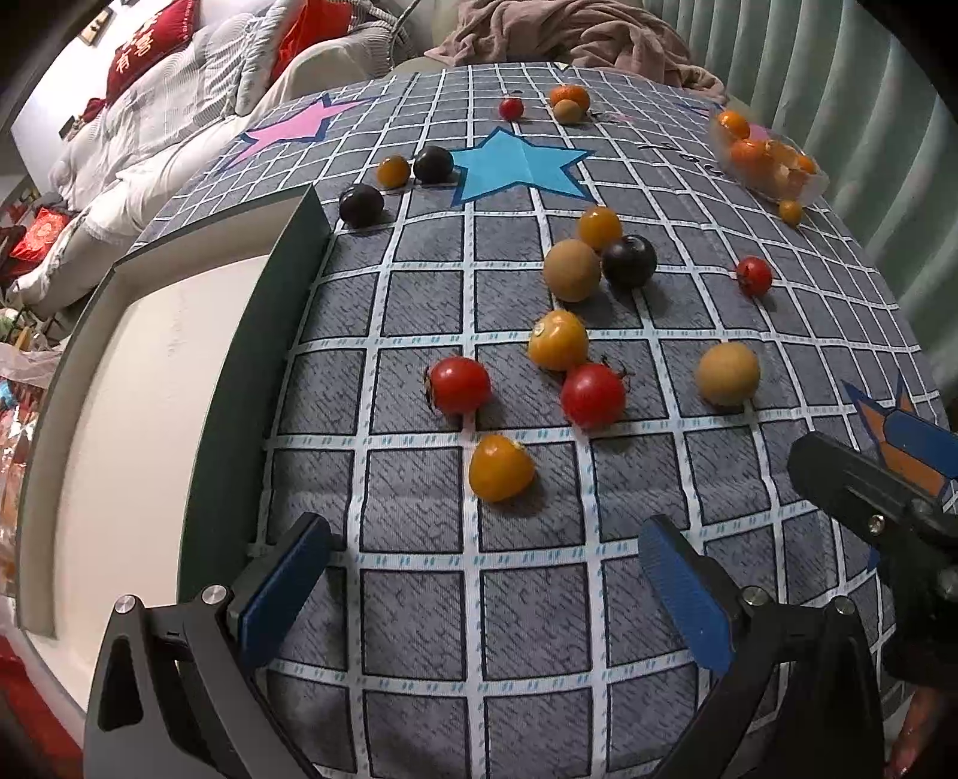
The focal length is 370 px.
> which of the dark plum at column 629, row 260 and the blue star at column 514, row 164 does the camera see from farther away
blue star
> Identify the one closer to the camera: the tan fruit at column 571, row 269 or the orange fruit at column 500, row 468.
orange fruit
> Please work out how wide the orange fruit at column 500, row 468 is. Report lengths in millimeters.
21
